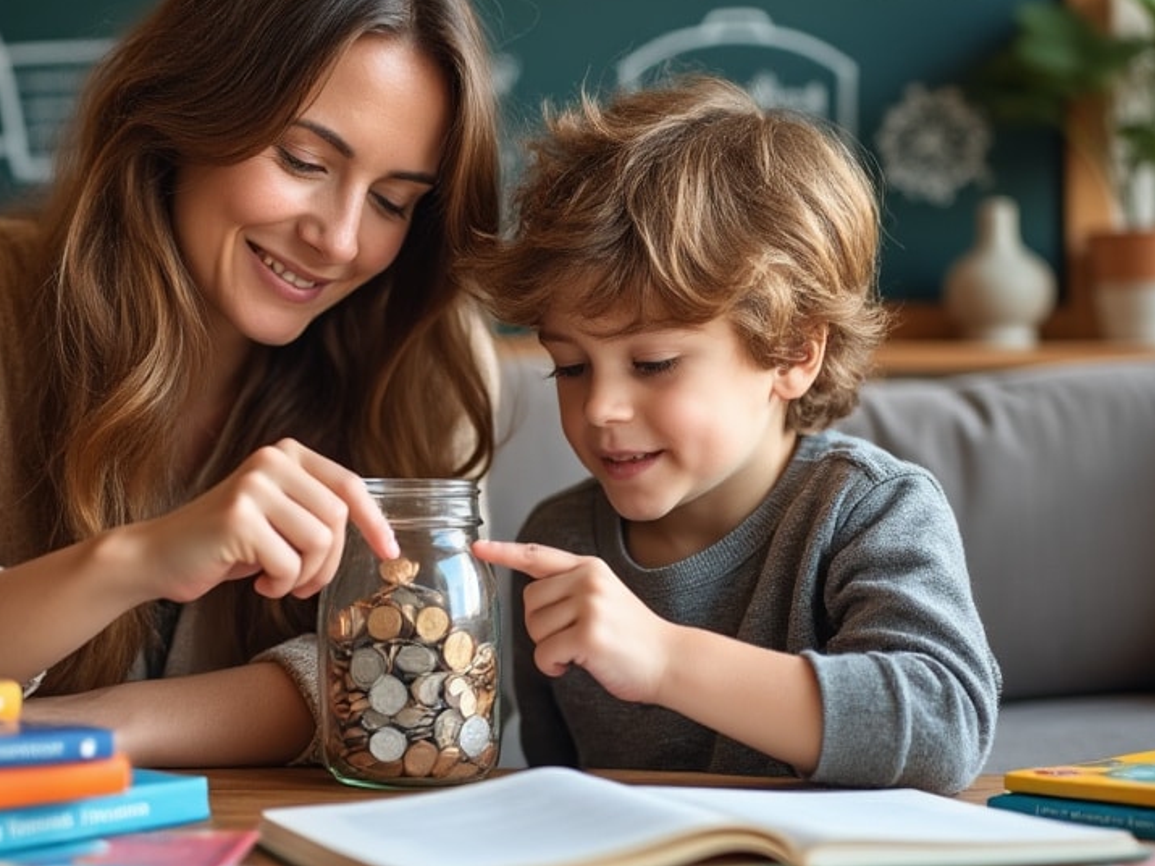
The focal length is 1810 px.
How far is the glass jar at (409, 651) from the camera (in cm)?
111.9
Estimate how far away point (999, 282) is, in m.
3.135
